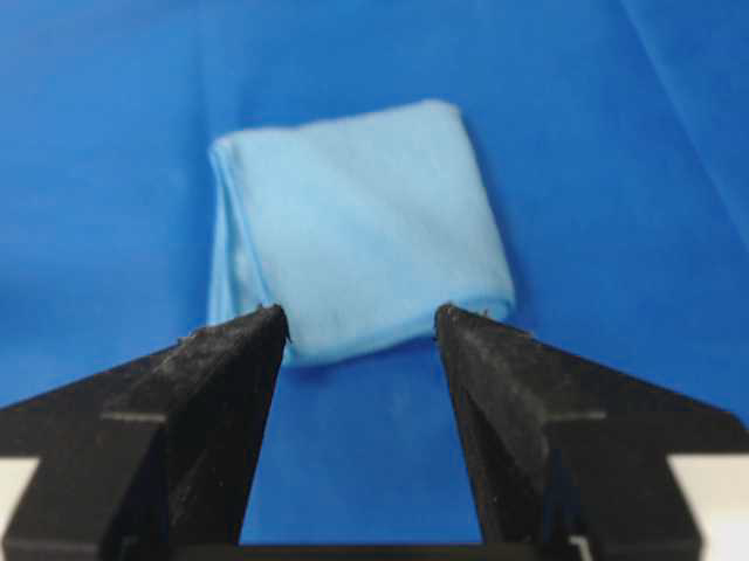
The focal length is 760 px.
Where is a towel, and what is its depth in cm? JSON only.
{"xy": [357, 222], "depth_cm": 39.9}
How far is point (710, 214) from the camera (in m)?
0.402
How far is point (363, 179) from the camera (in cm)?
41.4
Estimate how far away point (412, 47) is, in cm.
49.0
